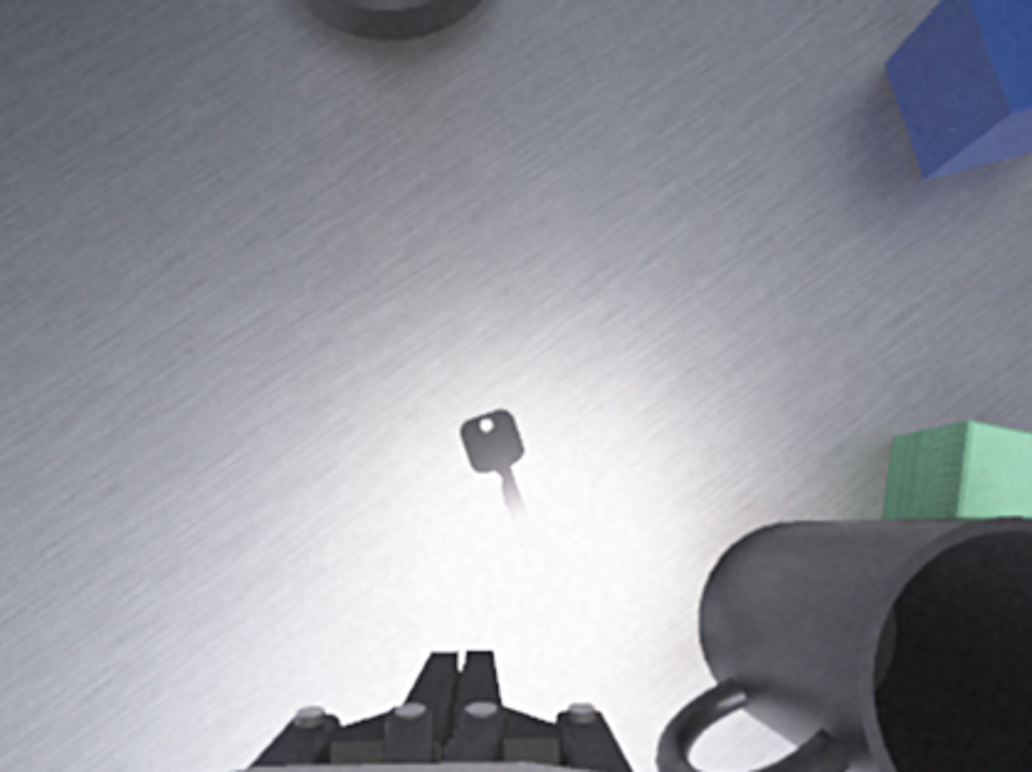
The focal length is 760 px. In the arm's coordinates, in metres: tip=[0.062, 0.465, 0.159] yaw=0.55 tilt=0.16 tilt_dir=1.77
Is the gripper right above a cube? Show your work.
Cube: pixel (1008, 77)
Going straight down, the gripper lands at: (465, 629)
Gap right in the image ~ 0.174 m
Gap up in the image ~ 0.173 m
Image right, in the arm's axes = (cos(yaw), sin(yaw)) = (cos(0.55), sin(0.55)) = (0.853, 0.523)
Image up, in the arm's axes = (-sin(yaw), cos(yaw)) = (-0.523, 0.853)
Move = gap right * image right + gap up * image up = 0.174 * (0.853, 0.523) + 0.173 * (-0.523, 0.853) = (0.058, 0.239) m
Target = tip + move = (0.062, 0.465) + (0.058, 0.239) = (0.120, 0.704) m
Distance to move = sqrt(0.058**2 + 0.239**2) = 0.246 m
Lined up (within 0.02 m)? 0.246 >= 0.02, so no
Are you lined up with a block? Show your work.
Block: pixel (993, 474)
Going straight down, the gripper lands at: (465, 629)
Gap right in the image ~ 0.162 m
Gap up in the image ~ 0.048 m
Image right, in the arm's axes = (cos(yaw), sin(yaw)) = (cos(0.55), sin(0.55)) = (0.853, 0.523)
Image up, in the arm's axes = (-sin(yaw), cos(yaw)) = (-0.523, 0.853)
Move = gap right * image right + gap up * image up = 0.162 * (0.853, 0.523) + 0.048 * (-0.523, 0.853) = (0.113, 0.126) m
Target = tip + move = (0.062, 0.465) + (0.113, 0.126) = (0.175, 0.591) m
Distance to move = sqrt(0.113**2 + 0.126**2) = 0.169 m
Lined up (within 0.02 m)? 0.169 >= 0.02, so no
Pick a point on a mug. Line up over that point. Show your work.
Mug: pixel (969, 686)
Going straight down, the gripper lands at: (465, 629)
Gap right in the image ~ 0.147 m
Gap up in the image ~ -0.014 m
Image right, in the arm's axes = (cos(yaw), sin(yaw)) = (cos(0.55), sin(0.55)) = (0.853, 0.523)
Image up, in the arm's axes = (-sin(yaw), cos(yaw)) = (-0.523, 0.853)
Move = gap right * image right + gap up * image up = 0.147 * (0.853, 0.523) + (-0.014) * (-0.523, 0.853) = (0.133, 0.065) m
Target = tip + move = (0.062, 0.465) + (0.133, 0.065) = (0.195, 0.530) m
Distance to move = sqrt(0.133**2 + 0.065**2) = 0.148 m
Lined up to begin with (within 0.02 m)? 0.148 >= 0.02, so no
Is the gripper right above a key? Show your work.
Key: pixel (499, 459)
Going straight down, the gripper lands at: (465, 629)
Gap right in the image ~ 0.013 m
Gap up in the image ~ 0.058 m
Image right, in the arm's axes = (cos(yaw), sin(yaw)) = (cos(0.55), sin(0.55)) = (0.853, 0.523)
Image up, in the arm's axes = (-sin(yaw), cos(yaw)) = (-0.523, 0.853)
Move = gap right * image right + gap up * image up = 0.013 * (0.853, 0.523) + 0.058 * (-0.523, 0.853) = (-0.019, 0.056) m
Target = tip + move = (0.062, 0.465) + (-0.019, 0.056) = (0.043, 0.521) m
Distance to move = sqrt((-0.019)**2 + 0.056**2) = 0.059 m
Lined up (within 0.02 m)? 0.059 >= 0.02, so no
